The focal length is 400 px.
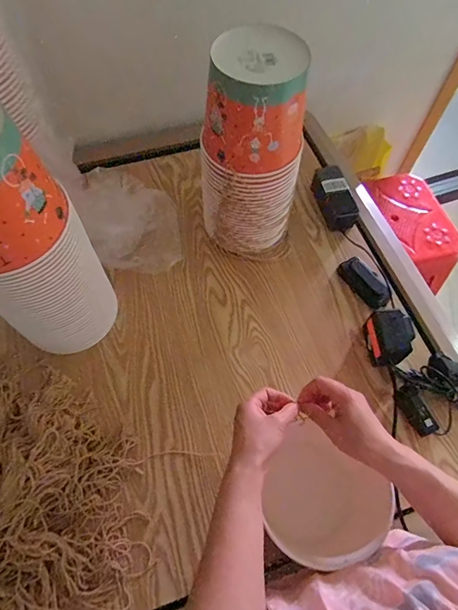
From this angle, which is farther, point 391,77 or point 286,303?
point 391,77

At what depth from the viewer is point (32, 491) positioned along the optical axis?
52.9cm

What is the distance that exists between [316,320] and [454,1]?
109.7 cm

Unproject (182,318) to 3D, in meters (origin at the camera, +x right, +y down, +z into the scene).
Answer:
(-0.082, 0.024, 0.705)

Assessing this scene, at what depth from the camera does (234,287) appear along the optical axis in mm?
739

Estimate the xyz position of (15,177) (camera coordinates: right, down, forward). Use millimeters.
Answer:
(-208, -124, 388)

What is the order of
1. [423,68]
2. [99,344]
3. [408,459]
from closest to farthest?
[408,459], [99,344], [423,68]

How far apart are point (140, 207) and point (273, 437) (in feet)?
1.62

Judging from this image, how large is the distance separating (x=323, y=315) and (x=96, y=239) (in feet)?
1.39

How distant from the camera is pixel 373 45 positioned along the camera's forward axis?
1.38m

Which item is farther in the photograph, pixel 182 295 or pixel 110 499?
pixel 182 295

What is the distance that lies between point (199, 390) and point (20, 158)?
1.374 ft

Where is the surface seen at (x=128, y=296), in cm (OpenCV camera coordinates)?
(-18.2, -1.5, 71.8)

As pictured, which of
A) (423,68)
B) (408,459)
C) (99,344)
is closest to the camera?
(408,459)

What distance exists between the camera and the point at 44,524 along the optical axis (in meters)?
0.52

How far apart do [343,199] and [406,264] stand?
0.581 feet

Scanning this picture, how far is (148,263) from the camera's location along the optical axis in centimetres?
73.0

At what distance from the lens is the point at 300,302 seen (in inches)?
28.81

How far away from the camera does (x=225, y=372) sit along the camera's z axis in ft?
2.19

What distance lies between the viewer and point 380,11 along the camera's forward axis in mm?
1272

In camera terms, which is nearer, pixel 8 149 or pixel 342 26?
pixel 8 149

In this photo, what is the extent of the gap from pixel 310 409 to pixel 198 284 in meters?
0.34

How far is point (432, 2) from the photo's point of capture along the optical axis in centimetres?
117.5
